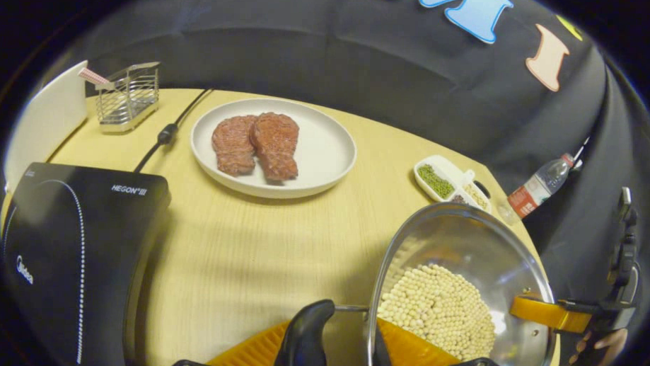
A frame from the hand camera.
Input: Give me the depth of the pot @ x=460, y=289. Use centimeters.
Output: 20.1 cm
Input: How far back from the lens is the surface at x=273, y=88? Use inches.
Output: 18.3 in
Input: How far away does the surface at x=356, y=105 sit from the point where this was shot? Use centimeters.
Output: 51.0 cm
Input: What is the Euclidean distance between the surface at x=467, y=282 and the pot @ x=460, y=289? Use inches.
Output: 0.9 in
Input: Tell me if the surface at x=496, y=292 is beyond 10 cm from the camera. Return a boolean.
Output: true
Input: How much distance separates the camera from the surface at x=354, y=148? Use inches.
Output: 12.2 in
